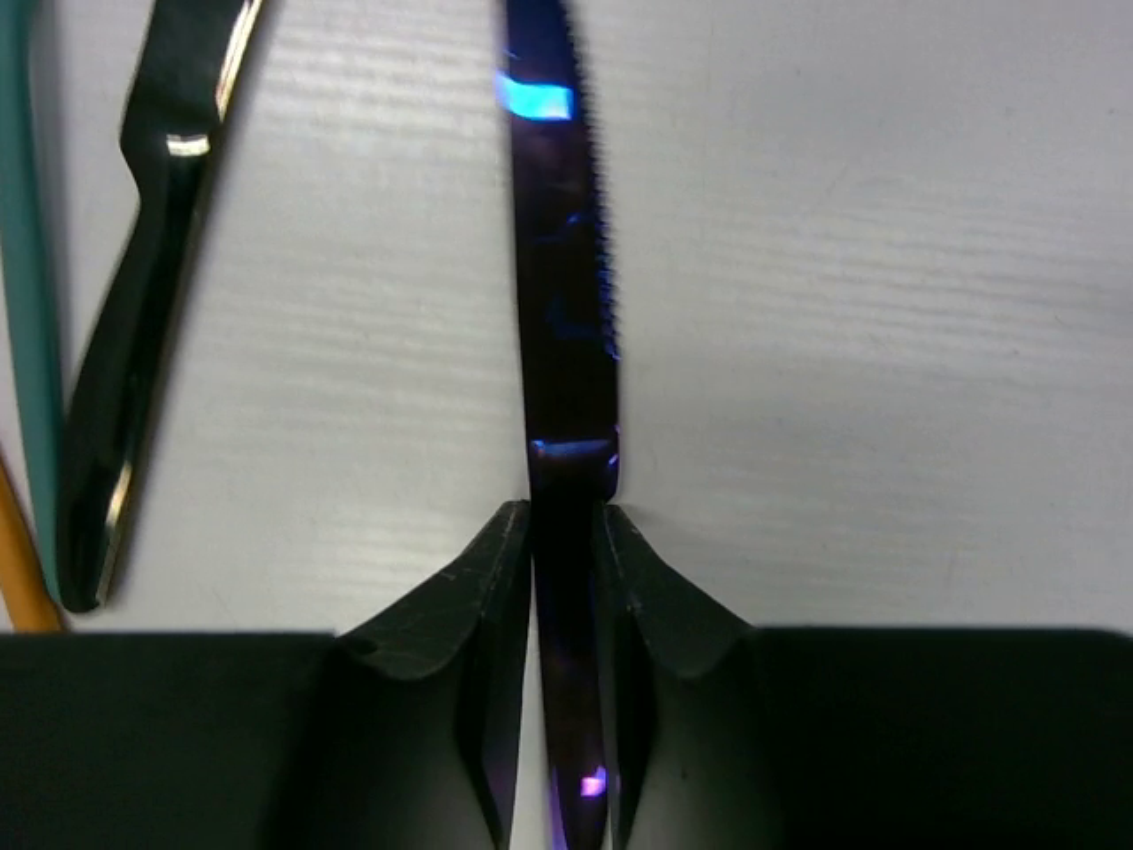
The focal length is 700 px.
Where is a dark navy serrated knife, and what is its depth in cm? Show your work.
Location: (569, 346)
Opposite edges: (526, 426), (616, 419)
Size in pixels = sqrt((616 - 526)^2 + (426 - 419)^2) = 90 px
Real size ≈ 1.8 cm
Depth = focal length * real size / size in pixels = 700 * 1.8 / 90 = 14.0 cm
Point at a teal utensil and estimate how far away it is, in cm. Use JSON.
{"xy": [32, 326], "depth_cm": 14.3}
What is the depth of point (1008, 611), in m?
0.15
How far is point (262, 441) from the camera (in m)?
0.15
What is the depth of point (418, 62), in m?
0.13
